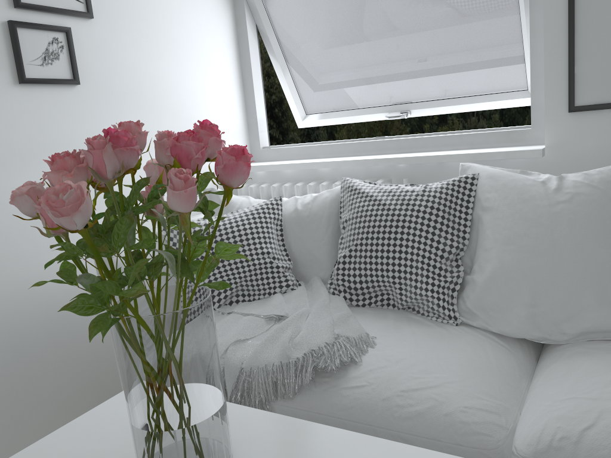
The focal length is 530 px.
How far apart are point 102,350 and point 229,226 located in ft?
2.27

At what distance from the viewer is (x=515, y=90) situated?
241cm

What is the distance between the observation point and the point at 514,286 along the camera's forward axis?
4.91 feet

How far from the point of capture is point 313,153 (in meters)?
2.57

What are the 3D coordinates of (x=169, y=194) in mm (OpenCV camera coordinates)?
(-177, -46, 690)

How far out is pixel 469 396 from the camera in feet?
4.06

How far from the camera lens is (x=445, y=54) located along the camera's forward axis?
7.95 feet

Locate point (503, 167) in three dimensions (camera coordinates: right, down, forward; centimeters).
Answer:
(75, -23, 201)

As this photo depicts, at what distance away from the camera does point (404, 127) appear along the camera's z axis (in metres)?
6.68

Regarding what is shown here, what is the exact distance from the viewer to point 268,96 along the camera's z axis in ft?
24.9

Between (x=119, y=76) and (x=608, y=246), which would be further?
(x=119, y=76)

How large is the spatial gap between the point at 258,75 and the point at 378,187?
115 cm

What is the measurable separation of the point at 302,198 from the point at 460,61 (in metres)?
1.03

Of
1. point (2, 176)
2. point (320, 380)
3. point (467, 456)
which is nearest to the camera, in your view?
point (467, 456)

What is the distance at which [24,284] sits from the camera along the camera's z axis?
1.73 m

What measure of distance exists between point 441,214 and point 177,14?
146 cm

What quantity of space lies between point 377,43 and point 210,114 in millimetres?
862

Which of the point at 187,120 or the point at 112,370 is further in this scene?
the point at 187,120

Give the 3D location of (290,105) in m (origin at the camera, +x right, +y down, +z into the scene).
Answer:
(-0.08, -0.69, 2.95)

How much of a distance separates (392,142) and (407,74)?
0.43m

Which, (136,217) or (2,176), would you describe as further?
(2,176)

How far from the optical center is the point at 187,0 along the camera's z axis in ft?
7.71

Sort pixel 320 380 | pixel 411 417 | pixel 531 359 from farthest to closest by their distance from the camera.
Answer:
pixel 531 359
pixel 320 380
pixel 411 417
